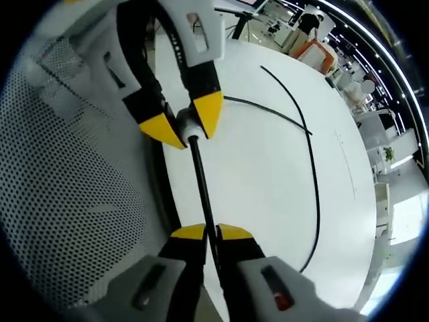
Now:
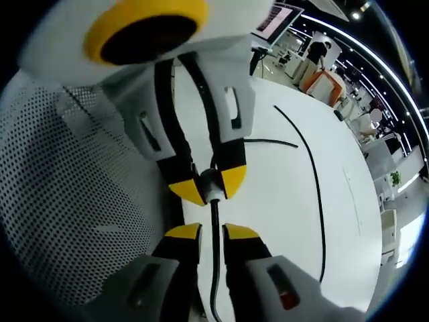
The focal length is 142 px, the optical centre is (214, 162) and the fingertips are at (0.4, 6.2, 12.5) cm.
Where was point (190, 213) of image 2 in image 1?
[176, 184]
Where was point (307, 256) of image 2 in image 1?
[300, 229]
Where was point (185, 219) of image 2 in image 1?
[173, 192]
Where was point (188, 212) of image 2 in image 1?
[175, 184]
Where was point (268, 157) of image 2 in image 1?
[256, 120]
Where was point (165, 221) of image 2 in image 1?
[155, 197]
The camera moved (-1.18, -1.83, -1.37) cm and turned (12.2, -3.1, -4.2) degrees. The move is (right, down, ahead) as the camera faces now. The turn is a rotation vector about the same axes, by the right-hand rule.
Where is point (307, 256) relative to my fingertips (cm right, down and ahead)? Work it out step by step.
In image 1: (300, 229)
Lens distortion: too large to triangulate
Depth ≈ 19.4 cm
Right of the camera ≈ 18.9 cm
Down from the camera ≈ 19.3 cm
From the fingertips = (right, down, depth) - fingertips = (18.9, 19.3, 19.4) - (0.4, 6.2, 12.5) = (18.5, 13.1, 6.9) cm
Would the fingertips close on that exact spot? no
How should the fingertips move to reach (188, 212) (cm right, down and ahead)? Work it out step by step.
In image 1: (175, 184)
Lens distortion: small
Without the rotation = (175, 184) rotated by (-12.2, 3.1, 4.2) degrees = (179, 213)
Shift in x = 179 - 188 = -9 px, too small to triangulate
Depth ≈ 19.5 cm
Right of the camera ≈ -3.9 cm
Down from the camera ≈ 7.4 cm
From the fingertips = (right, down, depth) - fingertips = (-3.9, 7.4, 19.5) - (0.4, 6.2, 12.5) = (-4.3, 1.2, 7.0) cm
Would the fingertips close on that exact spot? no
